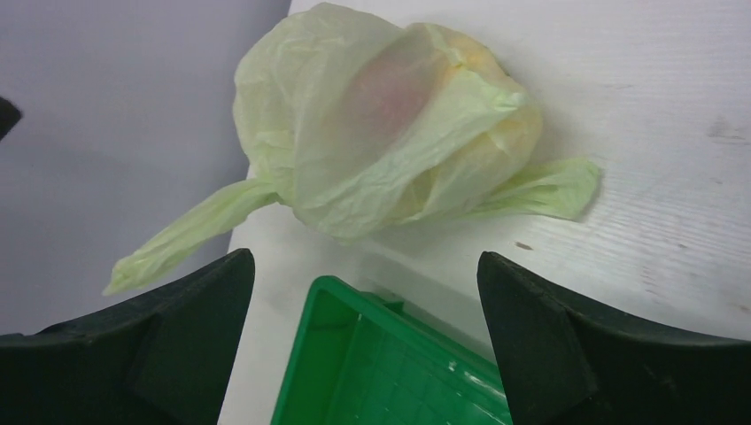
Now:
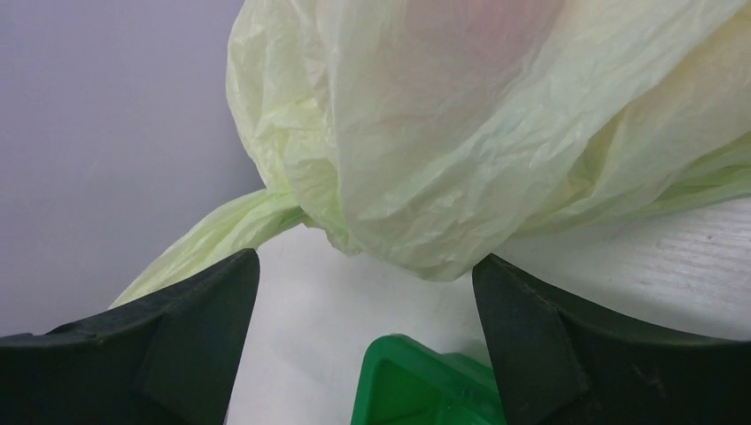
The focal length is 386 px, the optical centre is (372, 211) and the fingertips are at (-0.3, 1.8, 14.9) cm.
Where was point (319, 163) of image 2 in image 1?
[290, 170]
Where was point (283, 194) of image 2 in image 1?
[267, 183]
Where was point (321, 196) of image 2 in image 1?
[289, 188]
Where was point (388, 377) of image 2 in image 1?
[323, 300]
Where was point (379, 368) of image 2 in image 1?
[318, 295]
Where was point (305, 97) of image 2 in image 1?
[285, 128]
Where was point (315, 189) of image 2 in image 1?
[286, 184]
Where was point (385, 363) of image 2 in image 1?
[322, 292]
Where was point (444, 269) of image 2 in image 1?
[343, 238]
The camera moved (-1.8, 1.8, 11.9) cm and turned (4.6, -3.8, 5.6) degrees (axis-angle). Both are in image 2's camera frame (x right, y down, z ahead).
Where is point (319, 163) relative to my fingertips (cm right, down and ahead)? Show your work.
In image 1: (290, 170)
Lens distortion: small
Corrected for the turn = (290, 170) rotated by (-4.6, 3.8, -5.6) degrees = (315, 208)
Shift in y = 208 - 163 = 45 px
Pixels from centre = 208 - 211 = -3 px
Depth = (focal length · move down - pixels from centre · move ahead) / shift = (386 · 1.8 - (-3) · 11.9) / 45 = (694.8 - (-35.7)) / 45 = 730.5 / 45 = 16.2 cm
Right of the camera = (x - centre x) · depth / focal length = (319 - 372) · 16.2 / 386 = -2.2 cm
Down from the camera = (y - centre y) · depth / focal length = (163 - 211) · 16.2 / 386 = -2.0 cm
From the fingertips = (right, down, depth) - fingertips = (-2.2, -2.0, 16.2) - (-0.3, 1.8, 14.9) = (-1.9, -3.8, 1.3) cm
Would the fingertips close on that exact spot? no
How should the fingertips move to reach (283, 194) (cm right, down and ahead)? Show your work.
In image 1: (267, 183)
Lens distortion: small
Corrected for the turn = (267, 183) rotated by (-4.6, 3.8, -5.6) degrees = (293, 223)
Shift in y = 223 - 194 = 29 px
Pixels from centre = 223 - 211 = 12 px
Depth = (focal length · move down - pixels from centre · move ahead) / shift = (386 · 1.8 - 12 · 11.9) / 29 = (694.8 - 142.8) / 29 = 552 / 29 = 19.0 cm
Right of the camera = (x - centre x) · depth / focal length = (283 - 372) · 19.0 / 386 = -4.4 cm
Down from the camera = (y - centre y) · depth / focal length = (194 - 211) · 19.0 / 386 = -0.8 cm
From the fingertips = (right, down, depth) - fingertips = (-4.4, -0.8, 19.0) - (-0.3, 1.8, 14.9) = (-4.1, -2.6, 4.1) cm
Would the fingertips close on that exact spot? no
